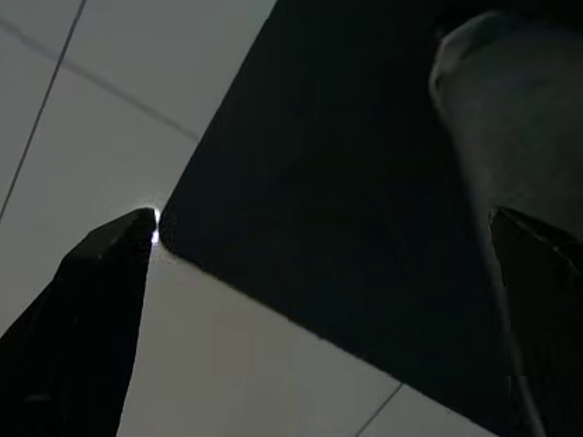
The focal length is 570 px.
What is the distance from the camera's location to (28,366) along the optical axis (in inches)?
2.79

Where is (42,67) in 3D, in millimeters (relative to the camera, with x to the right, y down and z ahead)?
(-324, -196, 724)

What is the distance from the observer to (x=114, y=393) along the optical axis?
91mm

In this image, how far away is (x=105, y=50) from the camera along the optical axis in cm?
69.8

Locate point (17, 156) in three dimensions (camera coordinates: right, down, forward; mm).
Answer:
(-380, -86, 780)

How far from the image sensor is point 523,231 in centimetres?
10.1

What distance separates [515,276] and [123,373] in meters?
0.071

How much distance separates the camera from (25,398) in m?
0.068

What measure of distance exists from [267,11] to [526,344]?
589 millimetres

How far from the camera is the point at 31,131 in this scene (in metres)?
0.762

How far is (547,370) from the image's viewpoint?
92 mm

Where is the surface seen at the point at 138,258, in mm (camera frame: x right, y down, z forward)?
(-28, 7, 103)

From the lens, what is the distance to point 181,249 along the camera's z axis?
2.575ft

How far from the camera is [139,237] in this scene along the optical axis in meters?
0.103
